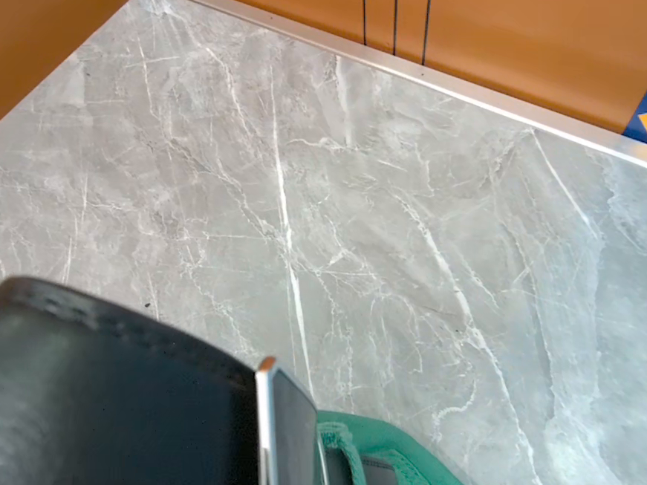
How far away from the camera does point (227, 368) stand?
77 millimetres

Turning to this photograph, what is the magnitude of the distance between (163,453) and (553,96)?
1.711 feet

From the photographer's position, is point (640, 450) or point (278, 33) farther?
point (278, 33)

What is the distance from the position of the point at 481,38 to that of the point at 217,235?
307 mm

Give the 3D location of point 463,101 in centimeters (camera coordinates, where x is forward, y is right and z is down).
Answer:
(50.5, 13.3, -12.6)

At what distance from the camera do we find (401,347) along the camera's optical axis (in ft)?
1.259

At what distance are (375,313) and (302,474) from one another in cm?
32.0

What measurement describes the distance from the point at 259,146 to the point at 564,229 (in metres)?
0.282

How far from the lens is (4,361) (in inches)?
2.46

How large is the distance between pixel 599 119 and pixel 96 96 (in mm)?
523

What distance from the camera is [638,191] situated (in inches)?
17.17

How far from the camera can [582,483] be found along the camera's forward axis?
329 millimetres

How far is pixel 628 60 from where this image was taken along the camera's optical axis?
0.444 metres

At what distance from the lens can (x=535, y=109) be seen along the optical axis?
493 mm

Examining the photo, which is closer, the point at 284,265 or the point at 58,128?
the point at 284,265

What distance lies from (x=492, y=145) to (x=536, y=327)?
0.548 ft

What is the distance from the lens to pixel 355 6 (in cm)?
55.8

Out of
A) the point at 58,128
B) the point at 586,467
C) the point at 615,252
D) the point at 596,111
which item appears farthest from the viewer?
the point at 58,128

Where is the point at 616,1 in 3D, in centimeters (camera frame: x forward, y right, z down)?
(41.8, 22.5, -17.3)

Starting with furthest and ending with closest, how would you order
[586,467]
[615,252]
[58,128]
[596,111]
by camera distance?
[58,128]
[596,111]
[615,252]
[586,467]

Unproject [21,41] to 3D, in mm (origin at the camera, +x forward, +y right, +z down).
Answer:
(596, -371, -228)

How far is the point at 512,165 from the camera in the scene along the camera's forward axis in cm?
46.1
